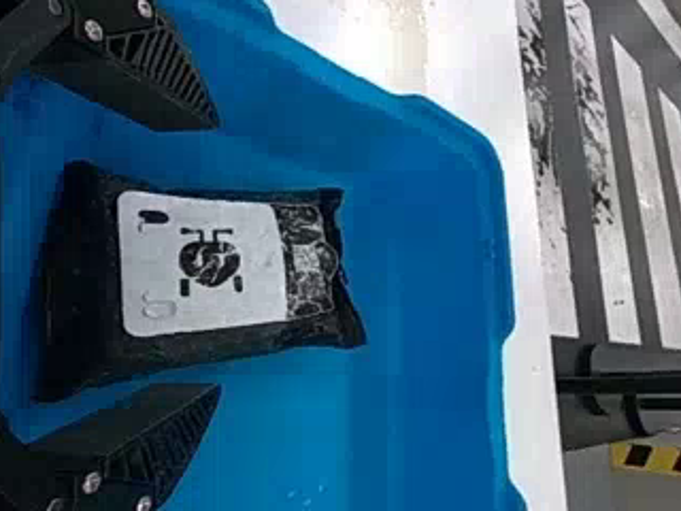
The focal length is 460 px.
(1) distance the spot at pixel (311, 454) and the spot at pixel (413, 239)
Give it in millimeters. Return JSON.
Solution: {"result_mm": 142}
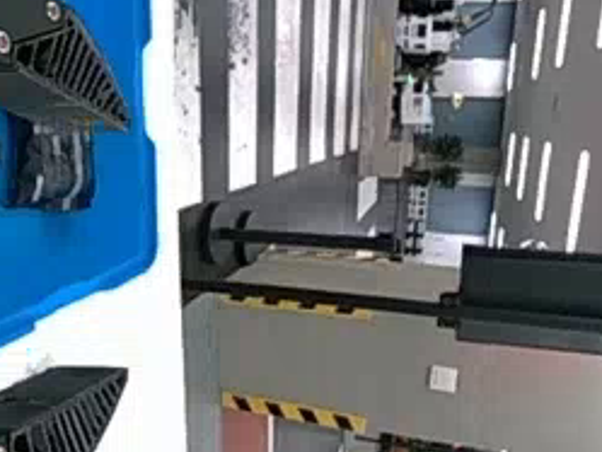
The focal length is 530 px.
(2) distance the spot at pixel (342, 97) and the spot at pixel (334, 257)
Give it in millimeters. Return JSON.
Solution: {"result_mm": 2529}
